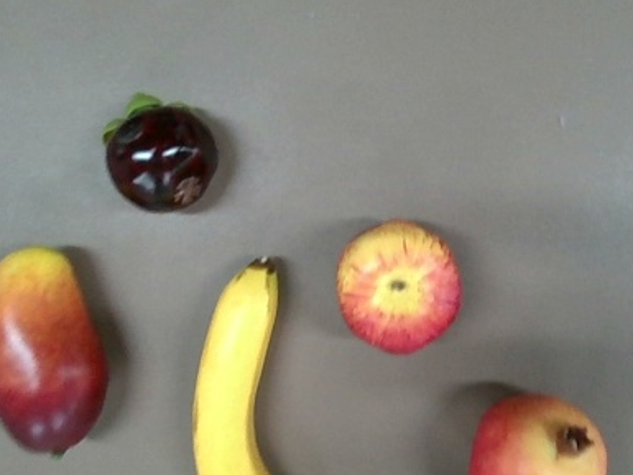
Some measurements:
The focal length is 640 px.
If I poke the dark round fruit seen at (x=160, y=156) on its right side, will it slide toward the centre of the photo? no
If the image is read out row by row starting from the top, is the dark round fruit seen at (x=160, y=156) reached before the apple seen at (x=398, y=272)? yes
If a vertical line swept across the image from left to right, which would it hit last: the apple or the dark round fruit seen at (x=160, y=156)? the apple
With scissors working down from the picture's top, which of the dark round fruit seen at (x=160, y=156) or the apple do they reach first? the dark round fruit
